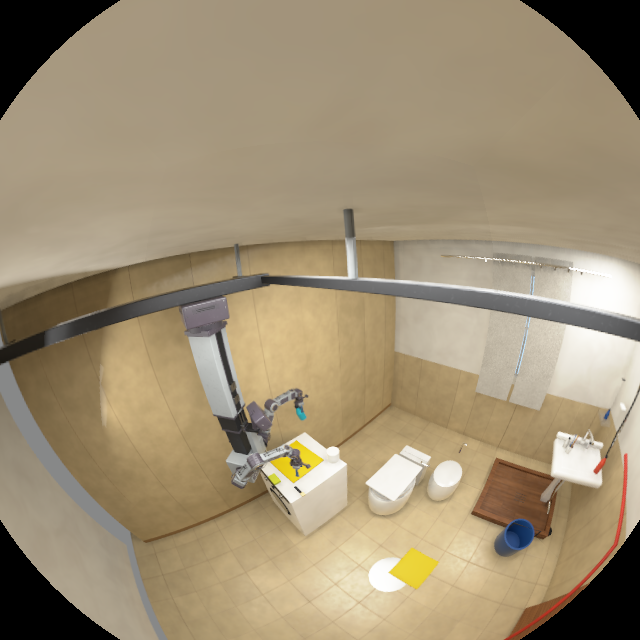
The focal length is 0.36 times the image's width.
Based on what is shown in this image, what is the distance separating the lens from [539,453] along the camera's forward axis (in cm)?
161.9

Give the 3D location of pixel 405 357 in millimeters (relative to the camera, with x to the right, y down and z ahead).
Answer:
(1276, 559, 3199)

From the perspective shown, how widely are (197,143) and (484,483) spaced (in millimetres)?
3400

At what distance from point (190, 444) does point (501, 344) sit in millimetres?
3269

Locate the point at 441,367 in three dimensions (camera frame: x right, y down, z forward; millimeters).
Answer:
(1659, 648, 2755)

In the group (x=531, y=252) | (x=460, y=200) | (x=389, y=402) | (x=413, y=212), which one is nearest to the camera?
(x=460, y=200)

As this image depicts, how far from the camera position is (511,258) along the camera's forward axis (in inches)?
66.72

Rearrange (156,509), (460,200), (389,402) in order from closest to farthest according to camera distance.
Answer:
(460,200) < (156,509) < (389,402)

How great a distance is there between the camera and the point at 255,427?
1190mm

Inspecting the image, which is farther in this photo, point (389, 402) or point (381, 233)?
point (389, 402)

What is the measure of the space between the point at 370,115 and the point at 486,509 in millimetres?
3079

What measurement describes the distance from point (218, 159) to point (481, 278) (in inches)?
107.24

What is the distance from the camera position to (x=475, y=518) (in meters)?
1.34

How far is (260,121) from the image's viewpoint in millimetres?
148

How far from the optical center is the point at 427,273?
2.62m

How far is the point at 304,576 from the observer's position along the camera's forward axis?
3.633ft

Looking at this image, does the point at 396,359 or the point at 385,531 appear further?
the point at 396,359

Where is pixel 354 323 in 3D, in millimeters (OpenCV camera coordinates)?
(396, 40, 2587)

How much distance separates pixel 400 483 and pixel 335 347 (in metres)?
1.59

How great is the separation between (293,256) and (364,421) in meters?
2.59

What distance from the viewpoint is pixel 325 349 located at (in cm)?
235.2

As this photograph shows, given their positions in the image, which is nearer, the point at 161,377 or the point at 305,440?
the point at 161,377

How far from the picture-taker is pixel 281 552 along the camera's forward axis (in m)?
1.37
